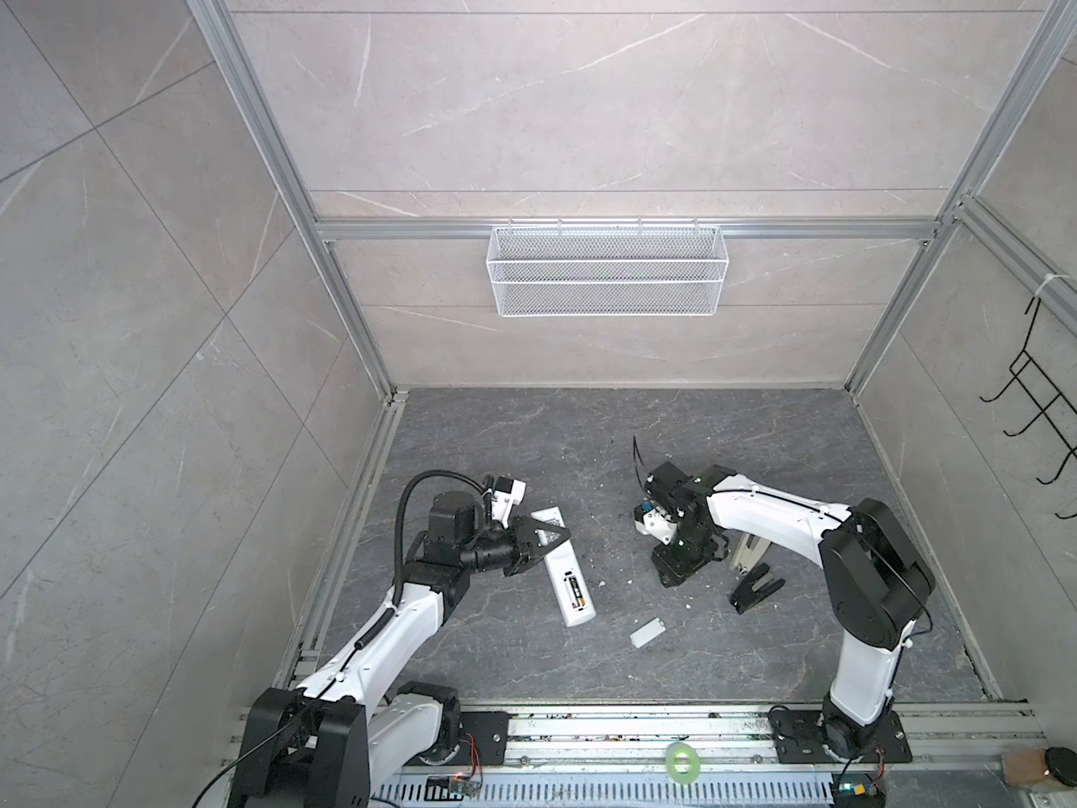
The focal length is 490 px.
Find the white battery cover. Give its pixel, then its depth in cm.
(645, 633), 85.2 cm
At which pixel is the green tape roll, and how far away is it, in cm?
(682, 747), 74.8 cm
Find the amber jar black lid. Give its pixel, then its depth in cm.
(1039, 770), 66.7 cm
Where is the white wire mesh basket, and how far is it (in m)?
(577, 279), 0.952 m
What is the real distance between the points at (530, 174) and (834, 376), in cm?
88.3
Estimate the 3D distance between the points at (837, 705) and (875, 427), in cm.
76.1
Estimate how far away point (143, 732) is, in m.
0.609
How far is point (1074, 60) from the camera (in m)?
0.709
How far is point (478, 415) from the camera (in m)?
1.174
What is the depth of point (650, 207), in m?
0.919
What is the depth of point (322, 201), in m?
0.908
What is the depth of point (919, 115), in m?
0.806
